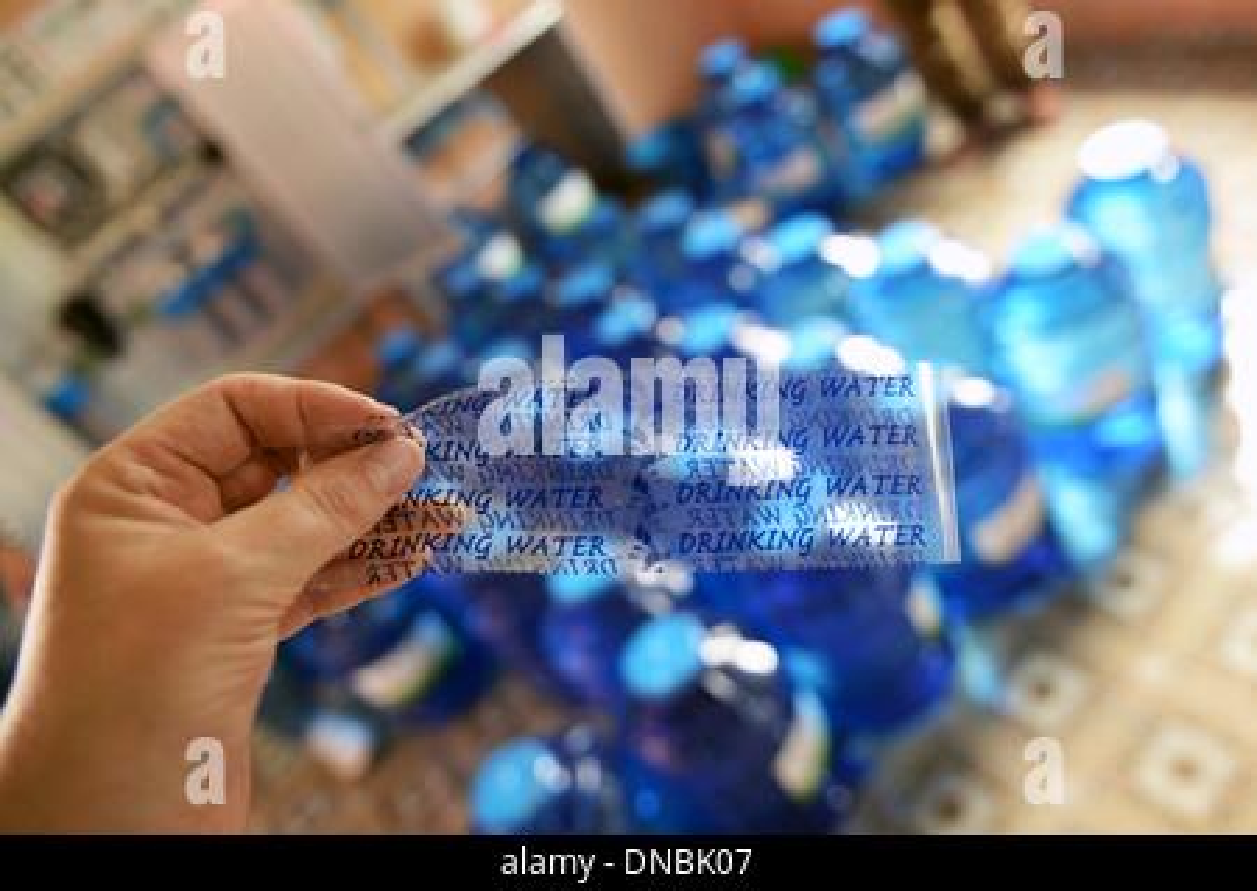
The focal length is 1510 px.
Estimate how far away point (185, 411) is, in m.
0.887
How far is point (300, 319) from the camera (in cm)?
185.8
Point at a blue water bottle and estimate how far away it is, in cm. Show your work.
Pixel: (1160, 269)
Opposite edges: (1124, 121), (1205, 462)
Apparent size = √((1205 − 1124)² + (462 − 121)²) = 350 px
Actual size ≈ 33.0 cm
Depth = focal length × actual size / apparent size = 1510 × 33.0 / 350 = 142.4 cm
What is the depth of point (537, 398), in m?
0.898
